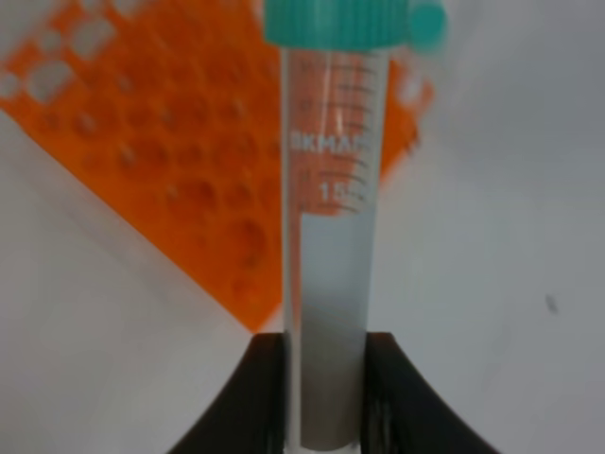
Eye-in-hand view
- distance camera the rack at 189,180
Report lengths in inches. Leave out the unit.
= 12.7
- For this photo, is the surface at 222,244 or the surface at 88,241 closer to the camera?
= surface at 222,244
- Give the depth of the surface at 143,420 relative to the camera. Report lengths in inches. Leave out the unit.
= 13.3
- What's the camera's distance to the surface at 136,327 in inches? Leave out the unit.
= 13.9
